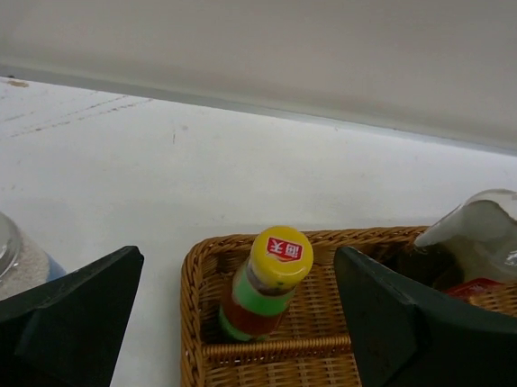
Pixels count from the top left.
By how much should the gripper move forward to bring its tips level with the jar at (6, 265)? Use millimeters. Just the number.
37

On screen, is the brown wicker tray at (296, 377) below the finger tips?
yes

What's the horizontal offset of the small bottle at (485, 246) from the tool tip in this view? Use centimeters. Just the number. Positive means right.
16.4

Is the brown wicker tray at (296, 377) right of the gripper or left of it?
right

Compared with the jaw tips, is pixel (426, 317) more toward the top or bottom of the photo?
bottom

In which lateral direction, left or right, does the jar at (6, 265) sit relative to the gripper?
left

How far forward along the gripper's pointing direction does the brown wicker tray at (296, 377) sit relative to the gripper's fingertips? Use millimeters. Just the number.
11

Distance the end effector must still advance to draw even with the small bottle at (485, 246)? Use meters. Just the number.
0.050

